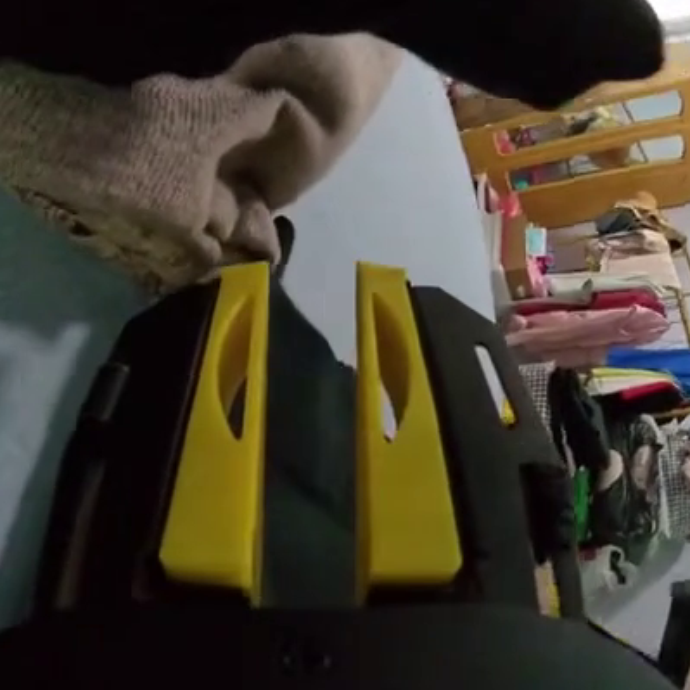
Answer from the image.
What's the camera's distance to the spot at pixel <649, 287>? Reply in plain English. Roughly 2.21 meters.
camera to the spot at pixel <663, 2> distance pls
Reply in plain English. It's roughly 2.43 meters from the lens.
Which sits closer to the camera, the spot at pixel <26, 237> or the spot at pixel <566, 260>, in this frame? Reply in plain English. The spot at pixel <26, 237> is the nearer one.
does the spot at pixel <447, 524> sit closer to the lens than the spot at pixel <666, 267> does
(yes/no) Yes
